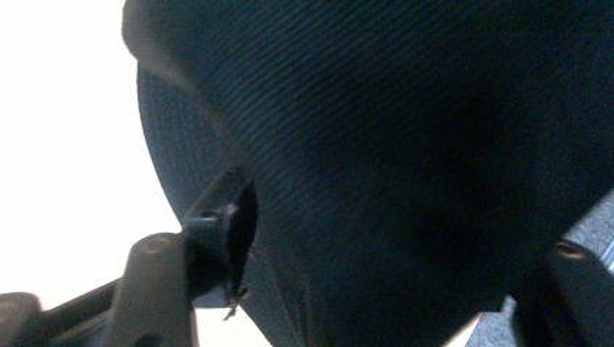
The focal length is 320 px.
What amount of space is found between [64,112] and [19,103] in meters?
0.029

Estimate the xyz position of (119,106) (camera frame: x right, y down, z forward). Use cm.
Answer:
(-11.3, -4.0, 18.9)

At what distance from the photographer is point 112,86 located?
0.188 m

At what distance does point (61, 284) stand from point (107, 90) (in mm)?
130

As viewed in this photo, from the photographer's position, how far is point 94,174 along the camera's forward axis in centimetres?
19.5

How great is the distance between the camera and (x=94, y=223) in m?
0.198

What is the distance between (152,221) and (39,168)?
79 mm

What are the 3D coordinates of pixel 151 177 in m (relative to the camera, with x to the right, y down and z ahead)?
(-0.095, 0.002, 0.193)

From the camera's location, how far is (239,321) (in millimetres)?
199

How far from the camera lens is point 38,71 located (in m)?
0.189

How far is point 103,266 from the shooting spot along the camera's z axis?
0.201m

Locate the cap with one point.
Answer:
[404,145]

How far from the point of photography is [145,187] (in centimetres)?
19.4

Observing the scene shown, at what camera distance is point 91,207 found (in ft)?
0.647

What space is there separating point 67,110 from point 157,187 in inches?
2.83
